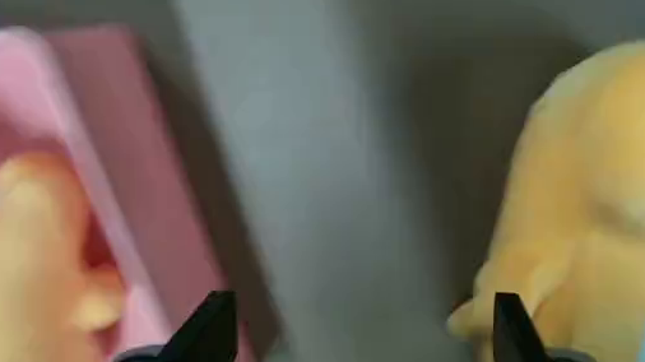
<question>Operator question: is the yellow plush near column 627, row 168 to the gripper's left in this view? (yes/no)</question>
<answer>no</answer>
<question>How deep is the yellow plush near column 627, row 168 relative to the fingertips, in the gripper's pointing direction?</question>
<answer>0.089 m</answer>
